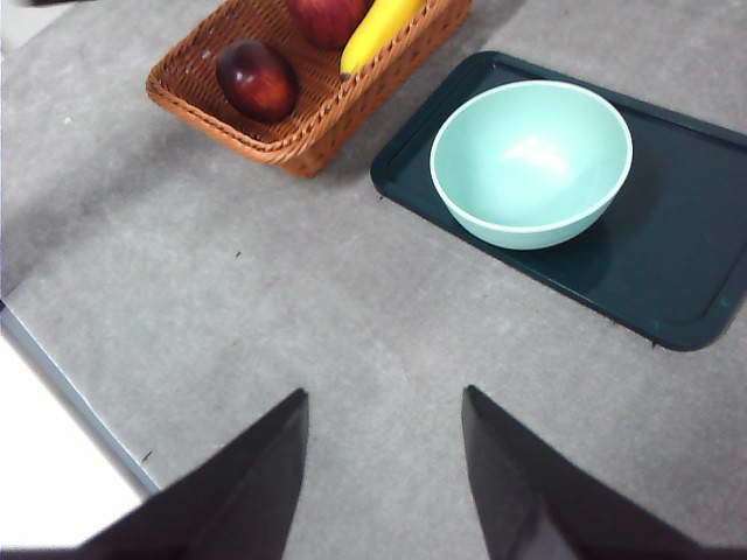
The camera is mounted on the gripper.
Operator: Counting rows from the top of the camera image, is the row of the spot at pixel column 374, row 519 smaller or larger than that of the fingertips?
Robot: The row number is larger for the spot at pixel column 374, row 519.
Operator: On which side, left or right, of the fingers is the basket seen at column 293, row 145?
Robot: I'd say left.
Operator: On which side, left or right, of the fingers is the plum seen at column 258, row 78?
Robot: I'd say left.
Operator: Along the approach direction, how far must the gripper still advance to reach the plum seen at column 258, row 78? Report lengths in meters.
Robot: Around 0.354 m to go.
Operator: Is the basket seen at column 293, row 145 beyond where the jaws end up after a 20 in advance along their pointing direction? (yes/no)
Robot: No
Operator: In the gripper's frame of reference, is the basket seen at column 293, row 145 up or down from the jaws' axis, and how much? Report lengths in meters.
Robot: Move the gripper 0.026 m up.
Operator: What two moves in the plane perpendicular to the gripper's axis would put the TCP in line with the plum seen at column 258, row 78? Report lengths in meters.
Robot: Shift 0.101 m left and 0.068 m up.
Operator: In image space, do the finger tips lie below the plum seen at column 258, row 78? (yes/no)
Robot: Yes.
